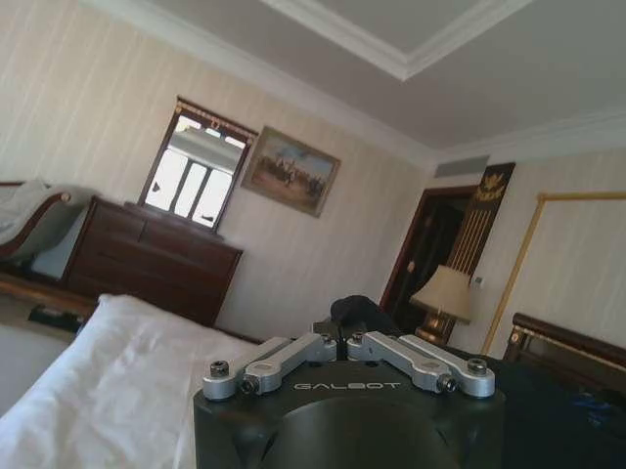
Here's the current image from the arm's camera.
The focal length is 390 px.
Operator: To pick up the painting near (x=291, y=173), how wide is it across? Measure in feet. Leave out the unit.
Robot: 2.6
Operator: farther from camera: the dresser near (x=133, y=249) or the painting near (x=291, y=173)?
Robot: painting
Operator: So how far is the dresser near (x=133, y=249) from the painting near (x=291, y=173)? Measure in feet. Leave out the unit.
Robot: 5.0
